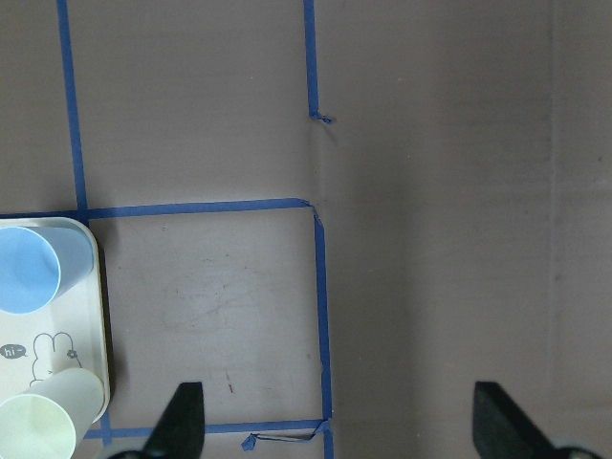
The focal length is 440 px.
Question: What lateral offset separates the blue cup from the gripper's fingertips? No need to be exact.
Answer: Roughly 11 in left for the blue cup.

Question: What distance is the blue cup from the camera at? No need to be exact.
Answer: Around 18 in.

